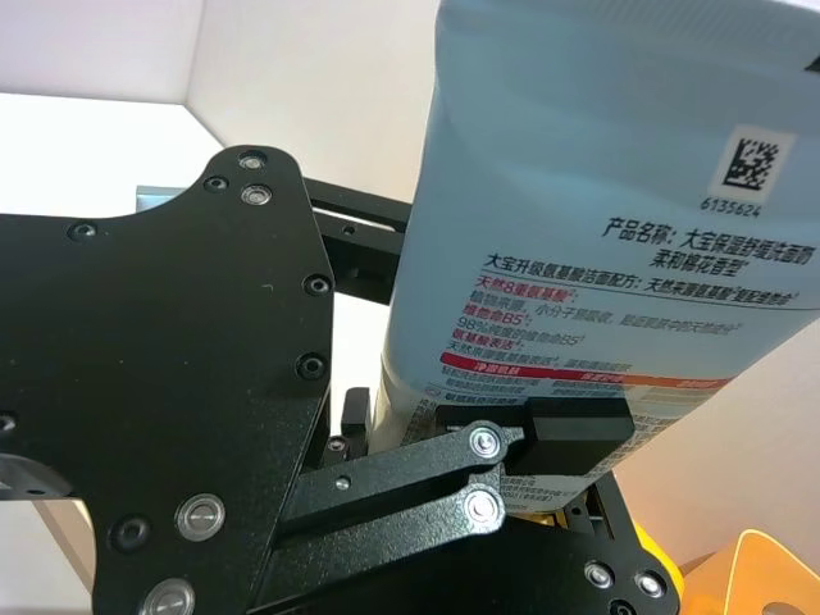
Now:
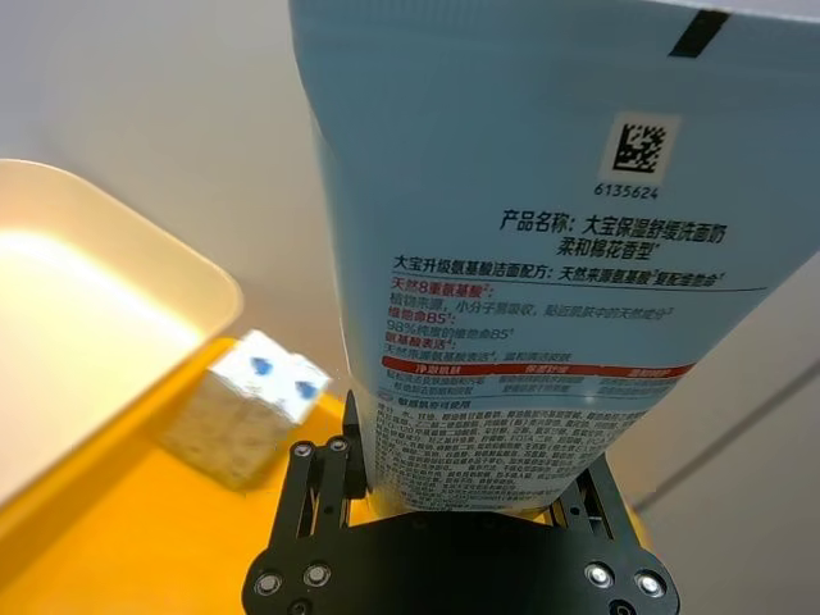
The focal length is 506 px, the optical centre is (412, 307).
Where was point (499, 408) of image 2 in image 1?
moved
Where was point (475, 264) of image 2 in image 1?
moved
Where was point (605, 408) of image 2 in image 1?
on the gripper
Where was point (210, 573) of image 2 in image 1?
out of view
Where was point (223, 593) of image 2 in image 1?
out of view
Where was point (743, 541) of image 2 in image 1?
out of view
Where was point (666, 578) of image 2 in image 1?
on the gripper
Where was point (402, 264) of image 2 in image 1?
moved
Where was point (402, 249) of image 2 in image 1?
moved
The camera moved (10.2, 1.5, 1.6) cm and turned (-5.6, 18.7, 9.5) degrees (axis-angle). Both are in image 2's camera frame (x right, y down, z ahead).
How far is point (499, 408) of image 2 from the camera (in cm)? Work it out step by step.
Same point in image 1: it moved, so can't triangulate
Depth: about 8.6 cm
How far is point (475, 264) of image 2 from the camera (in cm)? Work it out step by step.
Same point in image 1: it moved, so can't triangulate
Depth: about 6.3 cm
